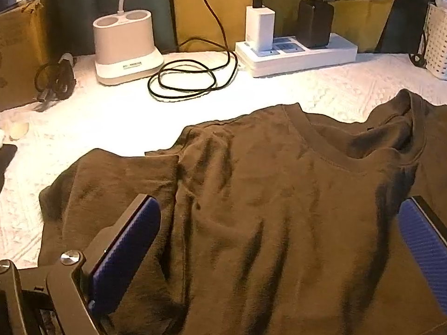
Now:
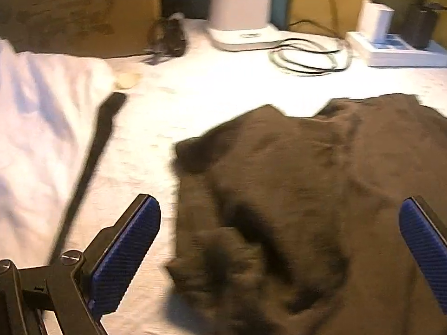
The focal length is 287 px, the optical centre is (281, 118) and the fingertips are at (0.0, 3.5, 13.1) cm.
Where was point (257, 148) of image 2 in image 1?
[80, 197]
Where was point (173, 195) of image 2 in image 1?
[39, 241]
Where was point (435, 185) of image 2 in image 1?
[308, 210]
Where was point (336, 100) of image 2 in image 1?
[193, 127]
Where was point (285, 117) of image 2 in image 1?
[115, 159]
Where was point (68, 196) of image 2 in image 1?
out of view
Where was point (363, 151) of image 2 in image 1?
[215, 181]
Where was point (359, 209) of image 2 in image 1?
[203, 249]
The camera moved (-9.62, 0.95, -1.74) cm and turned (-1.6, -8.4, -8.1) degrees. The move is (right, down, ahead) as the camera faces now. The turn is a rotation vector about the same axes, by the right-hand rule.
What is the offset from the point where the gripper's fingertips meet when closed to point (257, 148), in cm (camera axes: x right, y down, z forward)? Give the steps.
Same point in image 1: (80, 197)
Lens distortion: too large to triangulate
Estimated depth ≈ 18.5 cm
Right of the camera = (x - centre x) · depth / focal length = (257 - 281) · 18.5 / 287 = -1.5 cm
Down from the camera = (y - centre y) · depth / focal length = (148 - 118) · 18.5 / 287 = 1.9 cm
Offset = (right, down, depth) - fingertips = (-1.5, 1.9, 18.5) - (0.0, 3.5, 13.1) = (-1.5, -1.6, 5.4) cm
Would closing now pinch that exact spot? no
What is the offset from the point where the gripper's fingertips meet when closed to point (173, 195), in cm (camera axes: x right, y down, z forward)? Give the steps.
Same point in image 1: (39, 241)
Lens distortion: too large to triangulate
Estimated depth ≈ 19.5 cm
Right of the camera ≈ -7.9 cm
Down from the camera ≈ 5.6 cm
Offset = (right, down, depth) - fingertips = (-7.9, 5.6, 19.5) - (0.0, 3.5, 13.1) = (-7.9, 2.1, 6.4) cm
Would closing now pinch that exact spot? no
